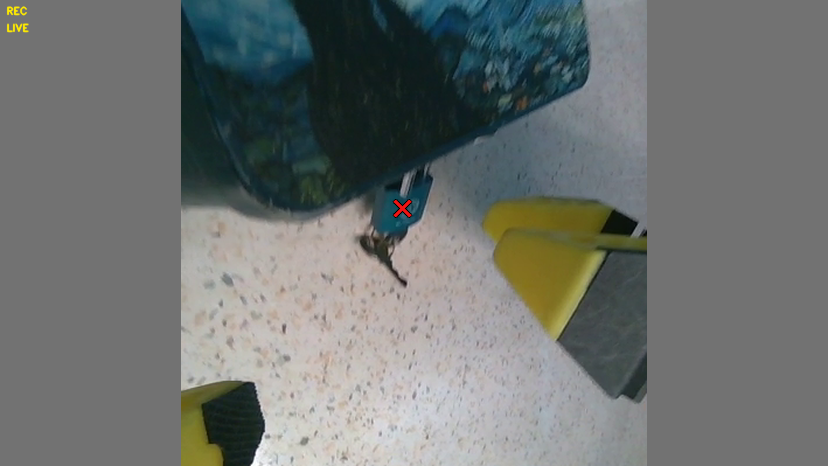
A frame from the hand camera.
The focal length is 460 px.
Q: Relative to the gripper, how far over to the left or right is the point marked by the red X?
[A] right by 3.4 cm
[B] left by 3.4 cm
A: B
